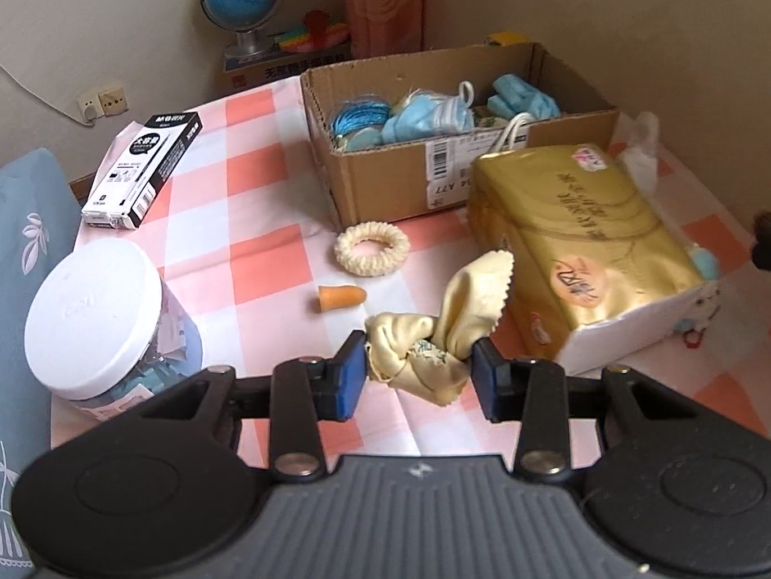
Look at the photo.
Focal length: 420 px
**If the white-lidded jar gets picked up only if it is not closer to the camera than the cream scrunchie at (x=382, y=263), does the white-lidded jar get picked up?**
No

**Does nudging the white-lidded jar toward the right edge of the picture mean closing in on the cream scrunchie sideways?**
Yes

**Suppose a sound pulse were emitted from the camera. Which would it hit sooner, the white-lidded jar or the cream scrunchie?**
The white-lidded jar

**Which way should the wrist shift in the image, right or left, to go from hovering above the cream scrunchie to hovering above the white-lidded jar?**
Left

